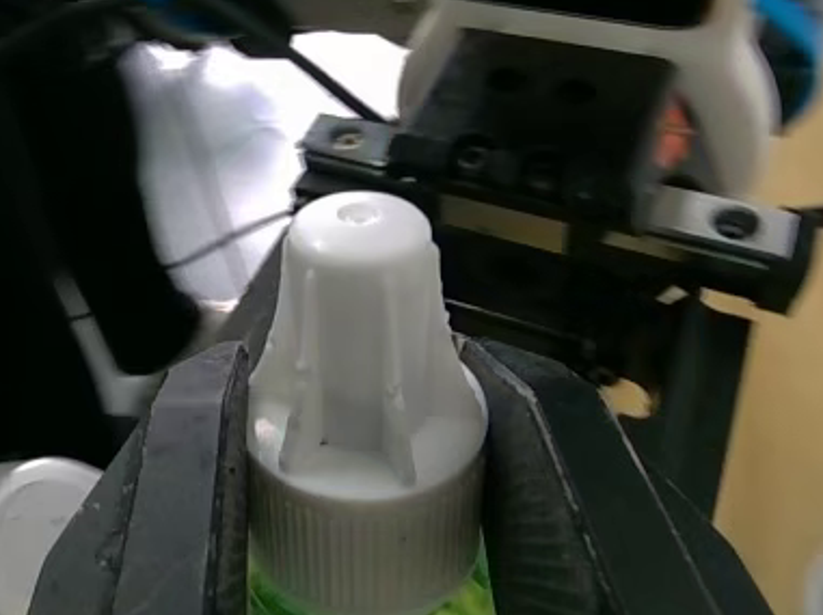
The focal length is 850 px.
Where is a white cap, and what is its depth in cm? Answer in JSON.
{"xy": [368, 408], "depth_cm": 8.0}
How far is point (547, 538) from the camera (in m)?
0.069
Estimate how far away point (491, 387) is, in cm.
8.6
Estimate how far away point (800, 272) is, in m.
0.112
